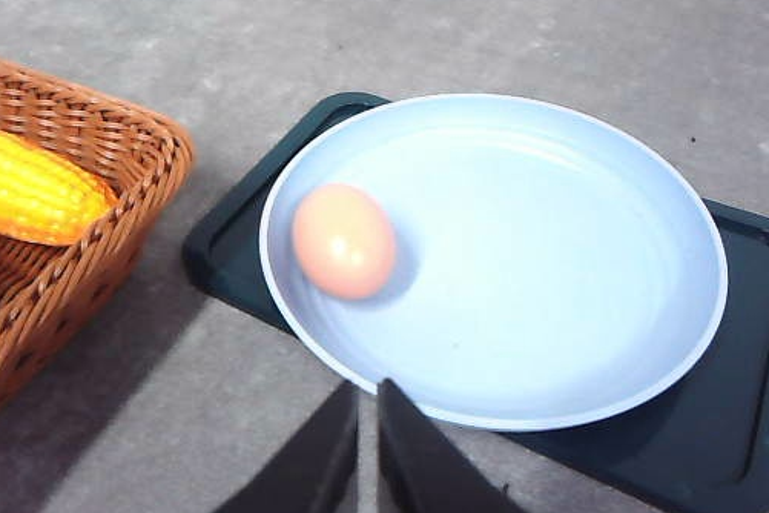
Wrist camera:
Could you tell me whether the egg at (343, 235) would fit into a gap 9.7 centimetres wide? Answer: Yep
For this photo, is the plate at (554, 292) or the basket at (39, 292) closer to the camera? Answer: The basket
how far is it the basket at (39, 292) to the egg at (343, 235) Answer: 11.3 centimetres
